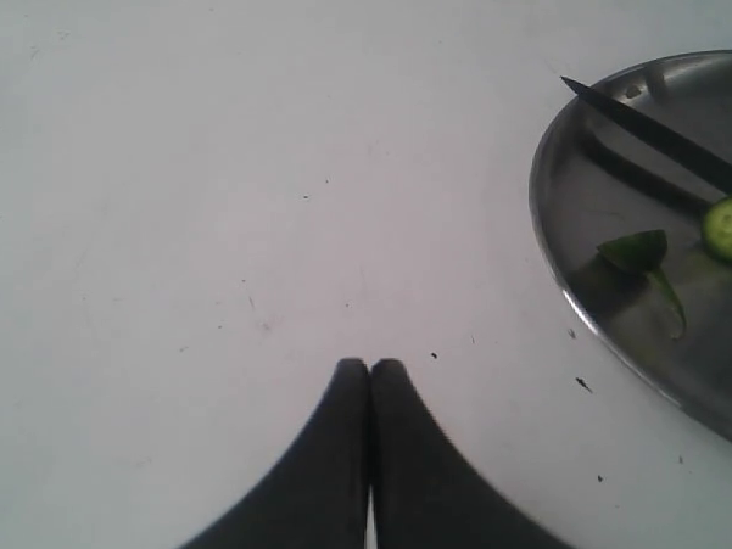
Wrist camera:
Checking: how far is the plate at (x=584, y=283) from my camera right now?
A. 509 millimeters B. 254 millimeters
B.
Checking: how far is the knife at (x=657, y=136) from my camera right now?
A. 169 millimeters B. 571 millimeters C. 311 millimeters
C.
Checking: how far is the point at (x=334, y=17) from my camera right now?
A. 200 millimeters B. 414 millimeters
B.
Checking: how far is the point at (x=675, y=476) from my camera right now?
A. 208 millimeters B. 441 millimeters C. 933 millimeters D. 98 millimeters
A.
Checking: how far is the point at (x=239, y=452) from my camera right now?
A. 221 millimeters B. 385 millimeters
A.
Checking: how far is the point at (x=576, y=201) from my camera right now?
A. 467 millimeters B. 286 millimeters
B.
